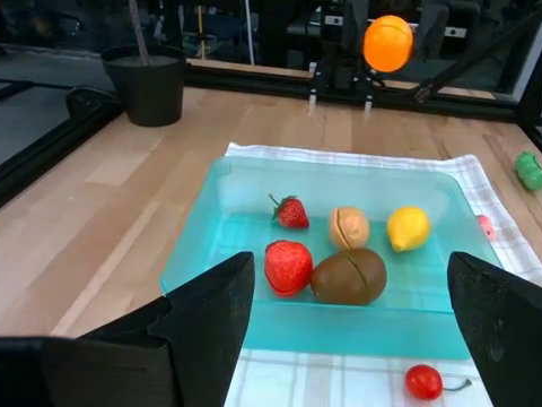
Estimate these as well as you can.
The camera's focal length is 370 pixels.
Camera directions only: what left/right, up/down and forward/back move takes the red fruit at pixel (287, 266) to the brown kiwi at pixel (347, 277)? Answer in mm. right: 49, down: 7 and back: 11
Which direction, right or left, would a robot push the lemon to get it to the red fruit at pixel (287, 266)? left
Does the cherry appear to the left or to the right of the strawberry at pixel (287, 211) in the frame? right
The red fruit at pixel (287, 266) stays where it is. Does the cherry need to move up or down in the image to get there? up
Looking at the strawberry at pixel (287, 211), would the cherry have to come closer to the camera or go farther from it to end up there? farther
